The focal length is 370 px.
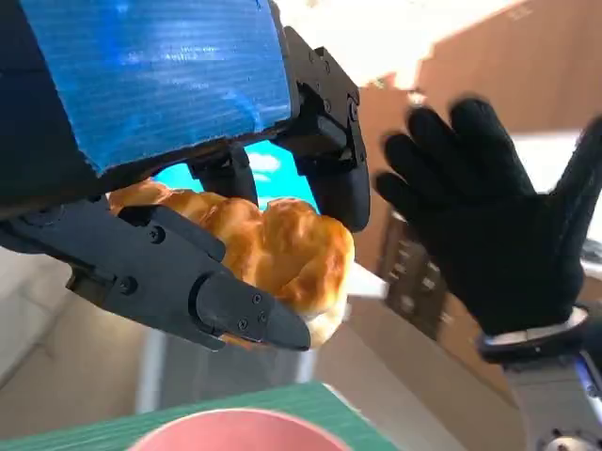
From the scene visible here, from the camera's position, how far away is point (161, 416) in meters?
0.441

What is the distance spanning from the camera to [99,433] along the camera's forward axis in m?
0.400

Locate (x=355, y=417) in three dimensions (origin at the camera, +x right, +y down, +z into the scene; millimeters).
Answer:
(77, 263, 508)

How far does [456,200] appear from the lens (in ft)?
0.758

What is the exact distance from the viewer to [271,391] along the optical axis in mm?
540

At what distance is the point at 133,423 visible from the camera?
0.425 meters

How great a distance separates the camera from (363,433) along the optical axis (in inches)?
18.93

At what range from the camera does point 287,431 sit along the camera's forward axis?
12.50 inches

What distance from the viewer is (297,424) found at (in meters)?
0.318

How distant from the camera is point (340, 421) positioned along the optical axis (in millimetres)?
496
